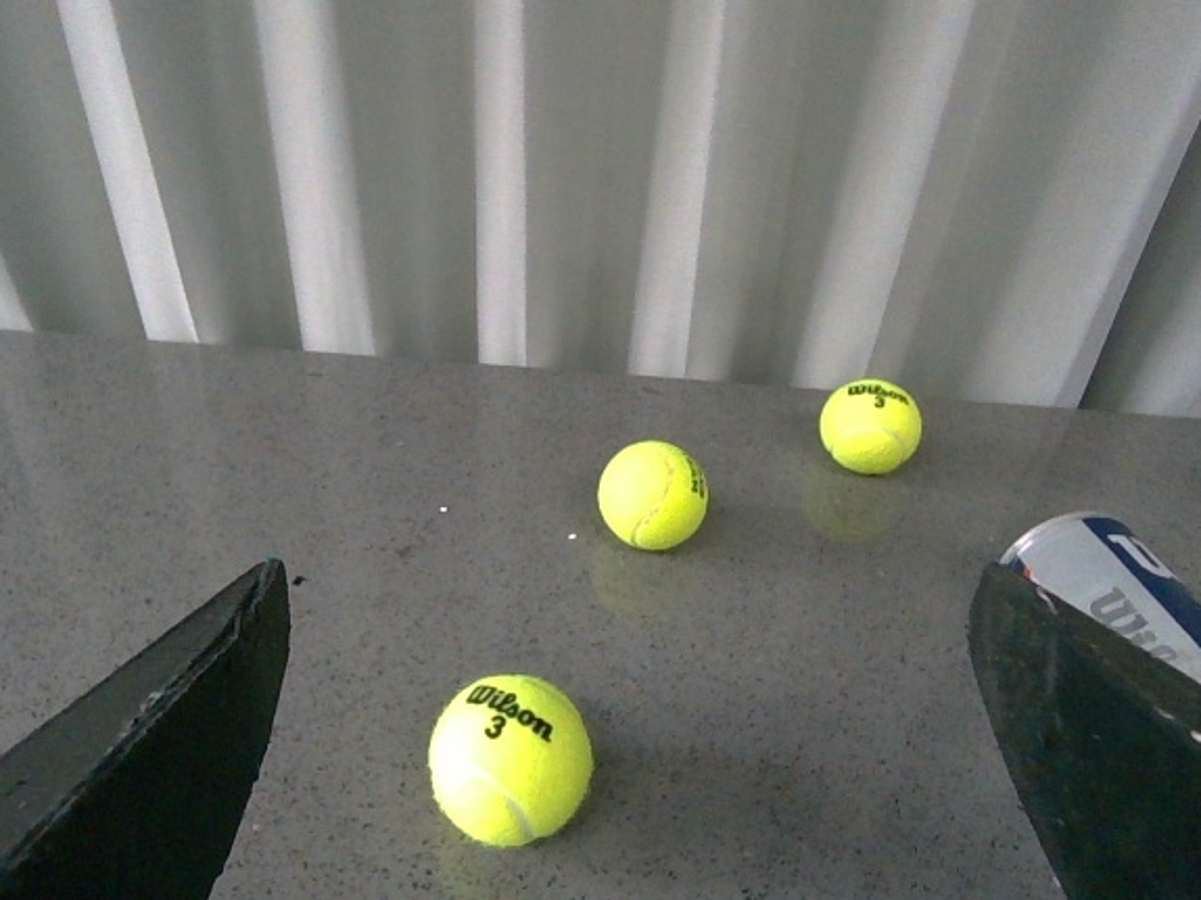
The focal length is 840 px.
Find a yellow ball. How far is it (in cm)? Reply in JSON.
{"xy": [512, 754], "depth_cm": 32.0}
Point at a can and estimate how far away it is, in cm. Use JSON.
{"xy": [1082, 556], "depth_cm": 34.8}
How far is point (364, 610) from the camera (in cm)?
46.5
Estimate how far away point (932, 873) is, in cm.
34.8
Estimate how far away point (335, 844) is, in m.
0.347
